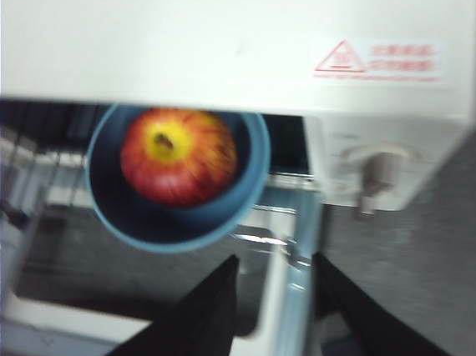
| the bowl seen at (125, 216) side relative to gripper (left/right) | left |
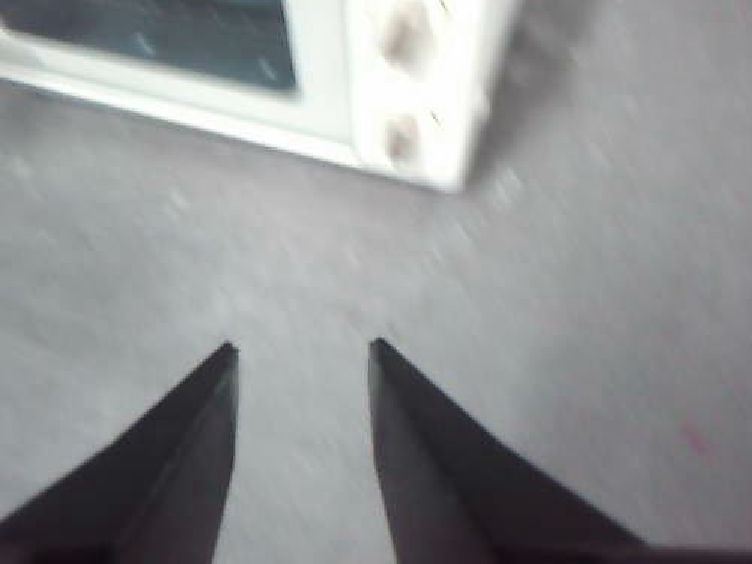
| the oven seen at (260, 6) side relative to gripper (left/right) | left |
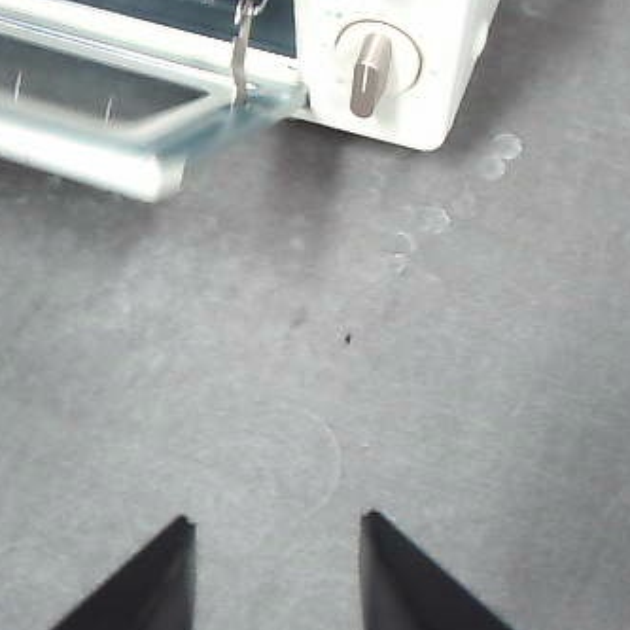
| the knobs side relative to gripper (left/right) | right |
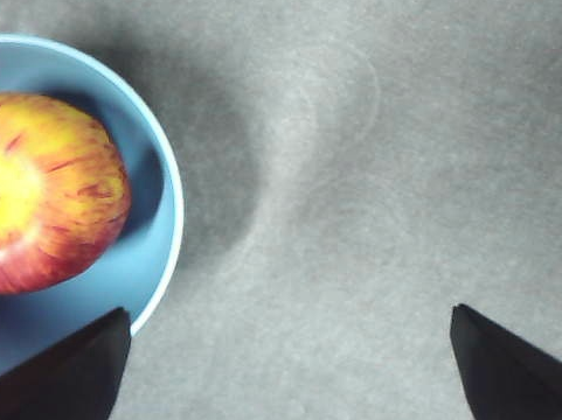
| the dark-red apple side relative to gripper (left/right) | left |
